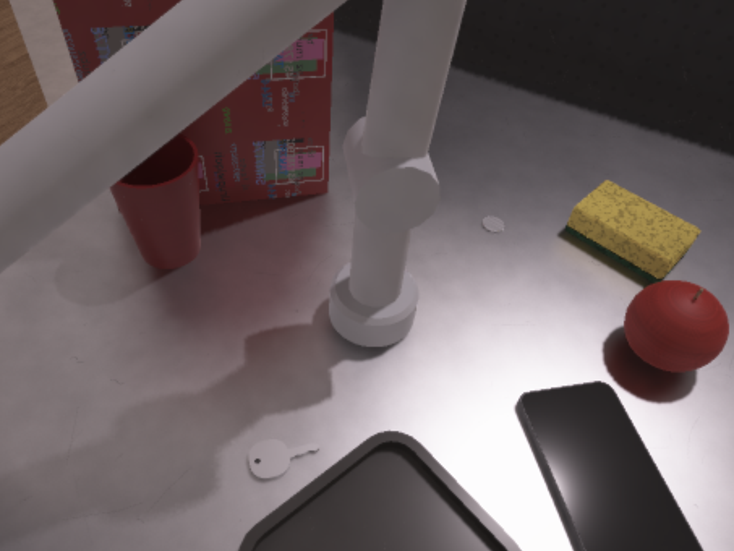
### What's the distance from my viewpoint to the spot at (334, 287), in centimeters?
The estimated depth of the spot at (334, 287) from the camera is 46.2 cm.

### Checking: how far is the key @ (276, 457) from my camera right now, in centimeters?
The camera is separated from the key @ (276, 457) by 39.9 cm.

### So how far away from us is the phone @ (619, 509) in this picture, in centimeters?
As far as I can tell, the phone @ (619, 509) is 38.9 cm from the camera.

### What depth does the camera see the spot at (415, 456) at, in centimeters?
The z-distance from the camera to the spot at (415, 456) is 40.3 cm.

